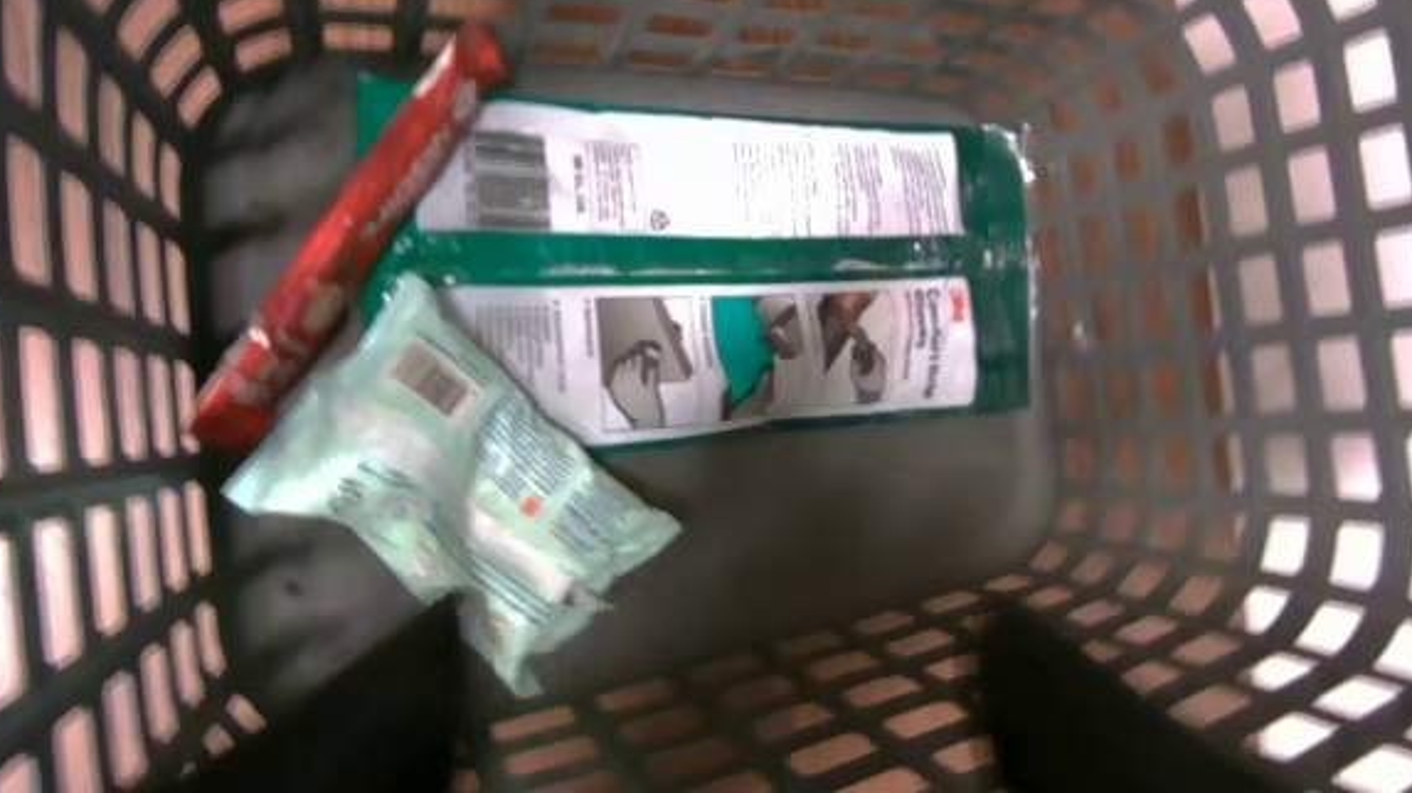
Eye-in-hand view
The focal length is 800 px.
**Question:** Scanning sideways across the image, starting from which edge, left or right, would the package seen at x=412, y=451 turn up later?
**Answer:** right

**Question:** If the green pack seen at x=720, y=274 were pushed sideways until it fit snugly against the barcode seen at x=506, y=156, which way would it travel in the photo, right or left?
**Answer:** left

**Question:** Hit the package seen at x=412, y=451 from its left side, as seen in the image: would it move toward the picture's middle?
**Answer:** yes

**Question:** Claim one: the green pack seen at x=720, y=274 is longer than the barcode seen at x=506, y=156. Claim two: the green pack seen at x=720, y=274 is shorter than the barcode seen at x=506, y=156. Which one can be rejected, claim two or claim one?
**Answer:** claim two

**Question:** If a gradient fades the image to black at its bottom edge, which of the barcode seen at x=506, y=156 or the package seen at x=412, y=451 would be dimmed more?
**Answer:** the package

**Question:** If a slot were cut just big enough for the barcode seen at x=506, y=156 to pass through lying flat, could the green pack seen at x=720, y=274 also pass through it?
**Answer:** no

